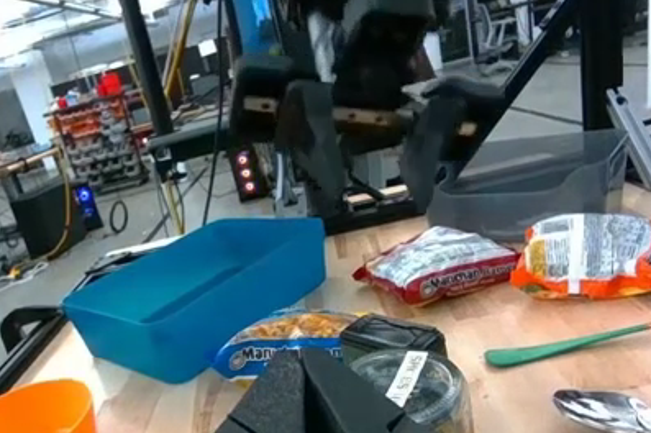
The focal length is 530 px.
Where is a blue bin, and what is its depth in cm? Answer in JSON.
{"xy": [179, 319], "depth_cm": 46.3}
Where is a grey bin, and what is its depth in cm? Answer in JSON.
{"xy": [546, 163], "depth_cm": 64.4}
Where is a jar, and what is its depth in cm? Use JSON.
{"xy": [430, 394], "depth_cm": 20.5}
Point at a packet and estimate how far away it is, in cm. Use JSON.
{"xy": [591, 258], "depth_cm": 43.0}
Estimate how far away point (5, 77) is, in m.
4.717
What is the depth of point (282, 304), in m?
0.560
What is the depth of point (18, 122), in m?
4.862
